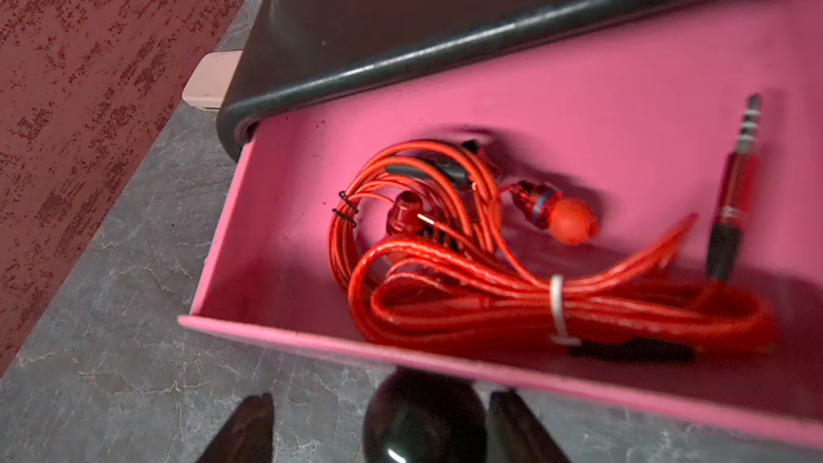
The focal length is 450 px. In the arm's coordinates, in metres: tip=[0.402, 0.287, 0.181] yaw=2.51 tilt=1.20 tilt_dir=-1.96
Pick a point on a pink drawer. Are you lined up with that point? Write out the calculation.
Pink drawer: at (616, 107)
Where the gripper would land if lowered straight down: (374, 420)
Offset right in the image ≈ 0.066 m
Offset up in the image ≈ 0.063 m
Image right, in the arm's axes = (cos(yaw), sin(yaw)) = (cos(2.51), sin(2.51)) = (-0.807, 0.590)
Image up, in the arm's axes = (-sin(yaw), cos(yaw)) = (-0.590, -0.807)
Move = offset right × image right + offset up × image up = 0.066 × (-0.807, 0.590) + 0.063 × (-0.590, -0.807) = (-0.090, -0.012) m
Target = tip + move = (0.402, 0.287) + (-0.090, -0.012) = (0.312, 0.275) m
Distance to move = √((-0.090)² + (-0.012)²) = 0.091 m
Lined up (within 0.02 m)? 0.091 ≥ 0.02, so no
